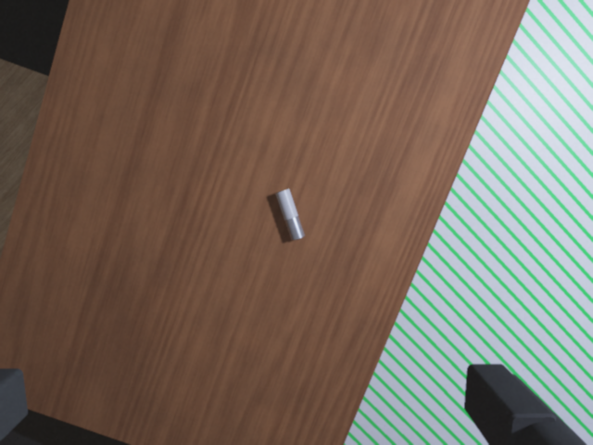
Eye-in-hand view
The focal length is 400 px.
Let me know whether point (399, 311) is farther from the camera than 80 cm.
no

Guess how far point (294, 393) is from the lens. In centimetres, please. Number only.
43.2

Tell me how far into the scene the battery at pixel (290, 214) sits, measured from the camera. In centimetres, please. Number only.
39.1

